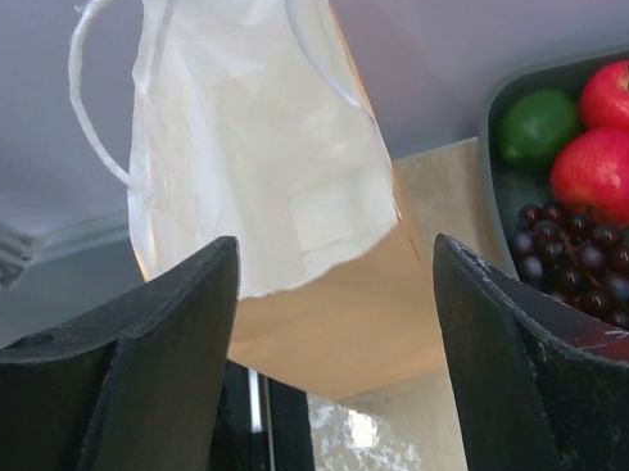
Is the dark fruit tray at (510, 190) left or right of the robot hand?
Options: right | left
right
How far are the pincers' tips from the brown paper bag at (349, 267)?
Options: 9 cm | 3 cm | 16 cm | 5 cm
5 cm
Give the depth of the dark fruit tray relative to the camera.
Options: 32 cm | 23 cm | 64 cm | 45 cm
45 cm
